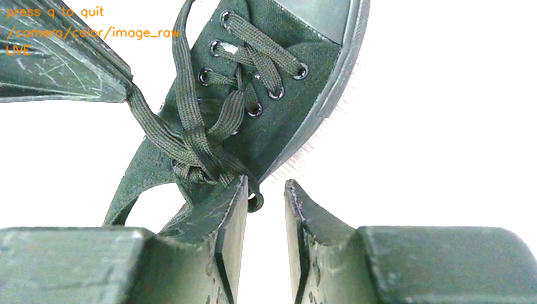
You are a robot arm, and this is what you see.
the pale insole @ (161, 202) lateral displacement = left: 62 mm
